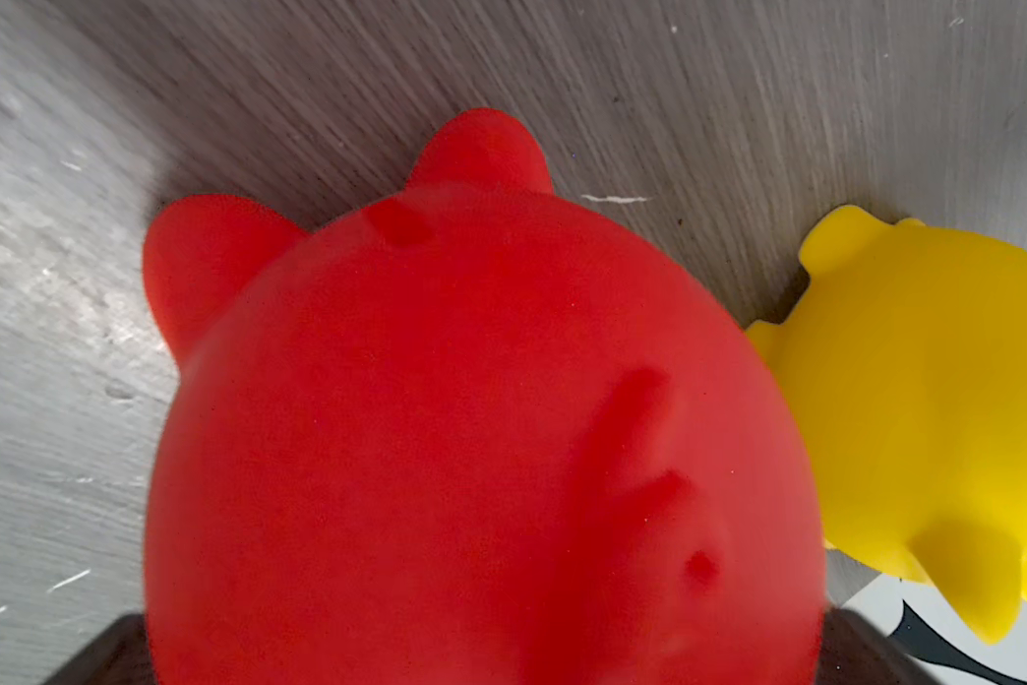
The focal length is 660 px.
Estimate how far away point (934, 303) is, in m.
0.197
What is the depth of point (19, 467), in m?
0.144
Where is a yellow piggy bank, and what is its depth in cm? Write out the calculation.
Position in the image: (957, 366)
Endpoints: (853, 557), (1018, 248)
Span in pixels = sqrt((1018 - 853)^2 + (557 - 248)^2) = 350 px
True span: about 10.4 cm
Distance from the camera = focal length * true span / span in pixels = 660 * 10.4 / 350 = 19.6 cm
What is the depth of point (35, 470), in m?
0.147
